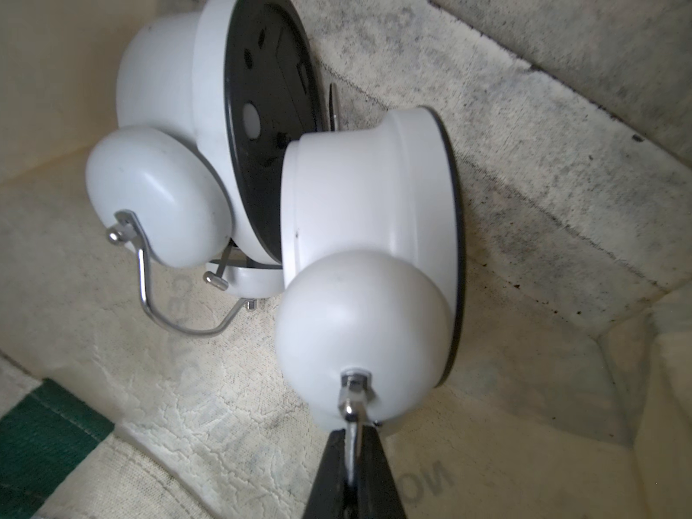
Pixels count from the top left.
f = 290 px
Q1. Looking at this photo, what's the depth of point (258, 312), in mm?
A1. 201

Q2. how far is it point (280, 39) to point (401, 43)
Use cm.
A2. 6.7

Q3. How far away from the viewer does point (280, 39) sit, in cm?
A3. 14.3

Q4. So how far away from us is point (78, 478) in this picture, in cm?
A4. 16.9

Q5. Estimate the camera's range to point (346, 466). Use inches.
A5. 2.8

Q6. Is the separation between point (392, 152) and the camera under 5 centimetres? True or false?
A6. False

